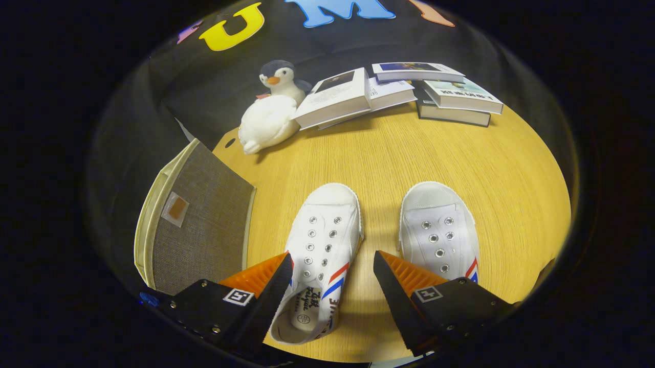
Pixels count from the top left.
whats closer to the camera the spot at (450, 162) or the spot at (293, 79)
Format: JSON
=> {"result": "spot at (450, 162)"}
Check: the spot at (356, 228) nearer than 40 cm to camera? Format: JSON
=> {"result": true}
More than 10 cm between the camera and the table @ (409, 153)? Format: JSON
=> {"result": true}
